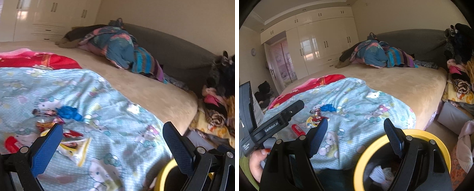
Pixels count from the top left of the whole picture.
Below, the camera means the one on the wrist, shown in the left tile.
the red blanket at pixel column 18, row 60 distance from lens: 535 millimeters
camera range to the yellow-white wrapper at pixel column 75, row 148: 228 millimeters
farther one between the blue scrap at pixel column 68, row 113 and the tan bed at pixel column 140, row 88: the tan bed
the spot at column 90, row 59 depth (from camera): 1157 millimeters
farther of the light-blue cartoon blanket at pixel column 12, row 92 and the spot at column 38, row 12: the spot at column 38, row 12
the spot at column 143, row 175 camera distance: 237 millimeters
